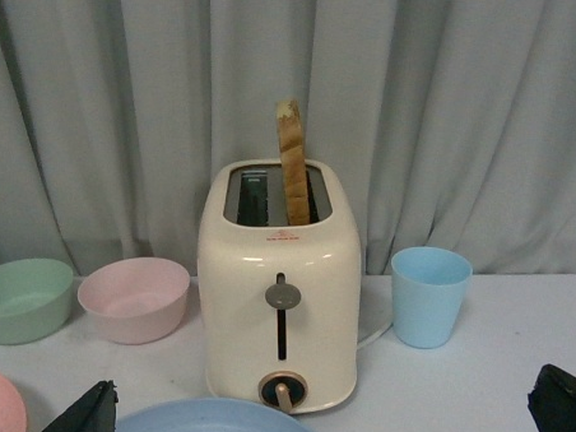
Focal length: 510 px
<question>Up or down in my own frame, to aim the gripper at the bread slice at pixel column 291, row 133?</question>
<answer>down</answer>
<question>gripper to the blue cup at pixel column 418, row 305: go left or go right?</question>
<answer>right</answer>
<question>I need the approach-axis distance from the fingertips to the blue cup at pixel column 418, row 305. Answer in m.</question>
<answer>0.32m</answer>
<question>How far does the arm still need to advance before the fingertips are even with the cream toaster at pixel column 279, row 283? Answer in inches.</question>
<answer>9in</answer>
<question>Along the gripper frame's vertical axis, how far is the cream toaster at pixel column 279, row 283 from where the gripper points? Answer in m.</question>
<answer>down by 0.11m</answer>
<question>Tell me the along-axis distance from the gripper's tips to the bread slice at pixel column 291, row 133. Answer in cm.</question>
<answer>33cm</answer>
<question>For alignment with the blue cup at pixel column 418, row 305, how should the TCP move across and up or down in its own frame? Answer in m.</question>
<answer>right by 0.14m / down by 0.20m</answer>
